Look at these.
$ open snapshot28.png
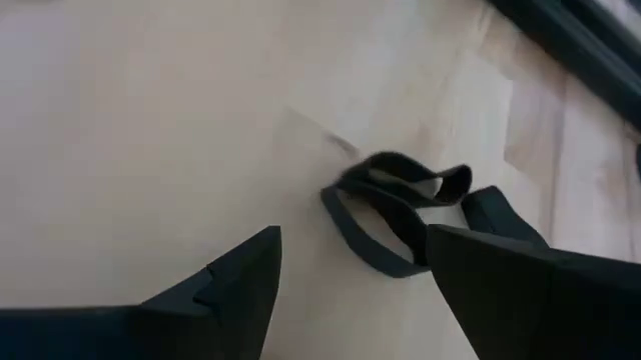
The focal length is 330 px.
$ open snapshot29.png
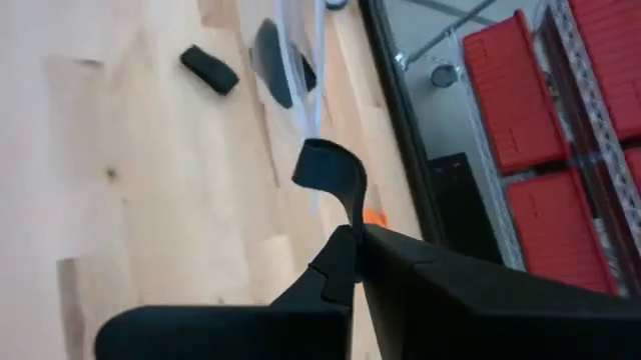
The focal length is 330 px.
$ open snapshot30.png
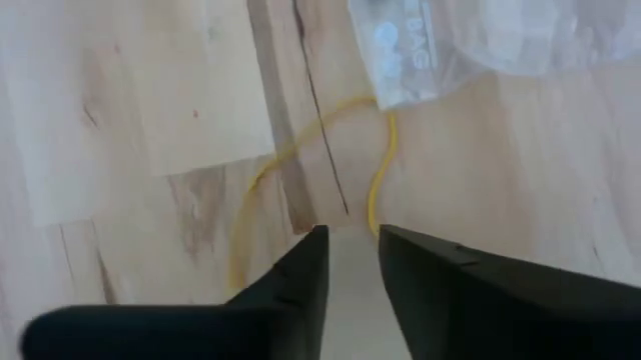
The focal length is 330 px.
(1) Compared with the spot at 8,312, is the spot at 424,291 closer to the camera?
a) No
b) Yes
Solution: b
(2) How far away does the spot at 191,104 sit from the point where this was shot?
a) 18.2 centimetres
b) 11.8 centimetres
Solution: b
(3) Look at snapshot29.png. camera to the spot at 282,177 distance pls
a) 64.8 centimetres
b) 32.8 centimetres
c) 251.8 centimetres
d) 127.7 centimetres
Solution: b
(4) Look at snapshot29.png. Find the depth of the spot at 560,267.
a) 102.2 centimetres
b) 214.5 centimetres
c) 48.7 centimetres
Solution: a
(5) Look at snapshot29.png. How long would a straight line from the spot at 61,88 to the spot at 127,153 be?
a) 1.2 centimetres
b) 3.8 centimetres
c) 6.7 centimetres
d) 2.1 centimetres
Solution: c
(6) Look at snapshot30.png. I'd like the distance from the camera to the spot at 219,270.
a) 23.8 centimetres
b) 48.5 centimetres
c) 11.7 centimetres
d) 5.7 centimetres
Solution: c
